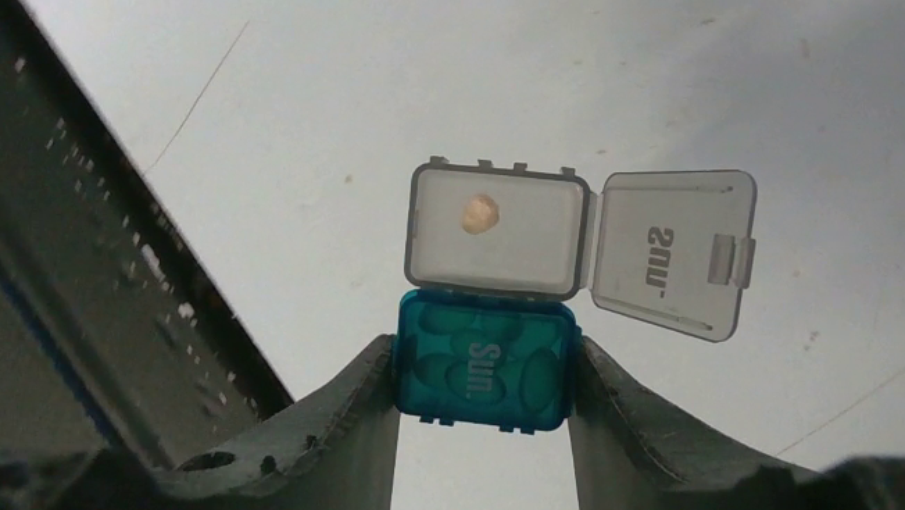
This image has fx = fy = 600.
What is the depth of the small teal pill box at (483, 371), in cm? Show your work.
Real size ≈ 2.7 cm
Edges: (479, 423), (491, 297)
Apparent size = √((491 − 479)² + (423 − 297)²) = 127 px
Depth = focal length × real size / apparent size = 600 × 2.7 / 127 = 12.8 cm
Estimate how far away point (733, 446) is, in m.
0.081
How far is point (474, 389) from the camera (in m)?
0.129
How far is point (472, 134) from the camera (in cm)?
23.5
